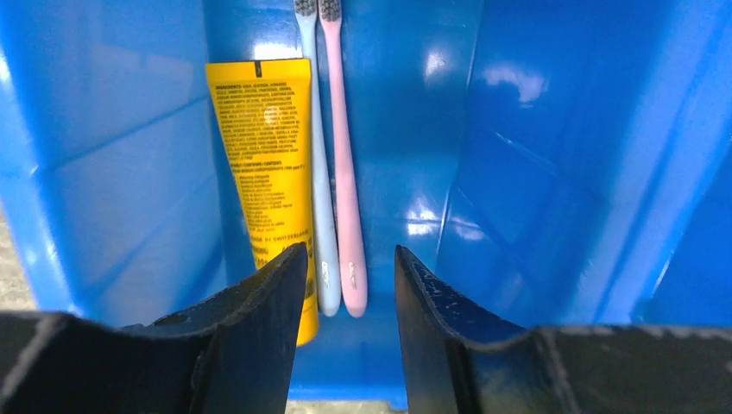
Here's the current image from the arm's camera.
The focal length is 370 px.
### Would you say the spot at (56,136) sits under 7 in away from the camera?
Yes.

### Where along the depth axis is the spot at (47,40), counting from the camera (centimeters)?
I'd say 8.0 cm.

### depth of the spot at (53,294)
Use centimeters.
Roughly 9.2 cm.

